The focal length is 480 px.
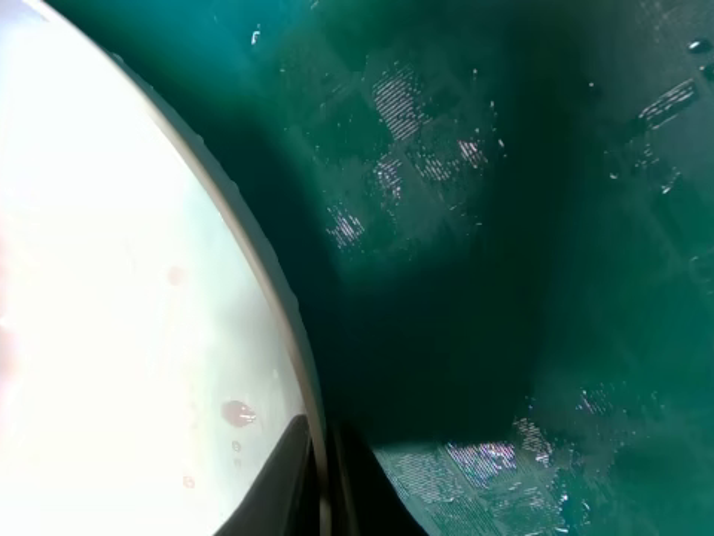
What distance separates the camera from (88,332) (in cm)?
10.8

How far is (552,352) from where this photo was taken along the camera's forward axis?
0.085m

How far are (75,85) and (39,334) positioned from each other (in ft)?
0.202

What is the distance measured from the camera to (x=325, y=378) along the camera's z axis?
0.097m

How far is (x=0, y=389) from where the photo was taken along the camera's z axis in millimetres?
124

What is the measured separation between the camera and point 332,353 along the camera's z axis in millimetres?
95

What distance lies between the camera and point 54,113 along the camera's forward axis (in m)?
0.094

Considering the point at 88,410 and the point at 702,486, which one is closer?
the point at 702,486

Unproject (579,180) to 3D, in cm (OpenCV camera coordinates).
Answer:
(3.4, -1.3, 7.6)

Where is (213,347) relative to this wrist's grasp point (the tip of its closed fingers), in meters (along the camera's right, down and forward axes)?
(-0.023, -0.018, 0.004)

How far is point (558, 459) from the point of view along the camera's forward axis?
91 mm

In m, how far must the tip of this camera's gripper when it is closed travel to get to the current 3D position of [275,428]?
0.011

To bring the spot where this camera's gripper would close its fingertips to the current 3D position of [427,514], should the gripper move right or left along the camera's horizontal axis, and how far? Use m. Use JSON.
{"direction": "right", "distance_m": 0.022}

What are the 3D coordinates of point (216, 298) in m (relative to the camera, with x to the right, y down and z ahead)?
(-0.028, 0.006, 0.095)

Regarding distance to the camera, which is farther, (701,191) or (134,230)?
(134,230)

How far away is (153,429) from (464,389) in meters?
0.073

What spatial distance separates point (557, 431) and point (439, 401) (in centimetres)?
2.1

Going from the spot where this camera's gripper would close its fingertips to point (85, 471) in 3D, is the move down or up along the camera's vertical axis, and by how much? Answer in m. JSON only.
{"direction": "down", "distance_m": 0.020}

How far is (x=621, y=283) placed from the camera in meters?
0.079

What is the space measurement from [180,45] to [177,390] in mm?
71

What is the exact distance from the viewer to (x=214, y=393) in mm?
102

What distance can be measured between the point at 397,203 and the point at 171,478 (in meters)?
0.088

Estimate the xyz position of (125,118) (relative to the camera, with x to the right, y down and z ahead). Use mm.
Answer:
(-44, -29, 89)

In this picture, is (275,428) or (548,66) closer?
(548,66)

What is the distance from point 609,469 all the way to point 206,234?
8.5 centimetres
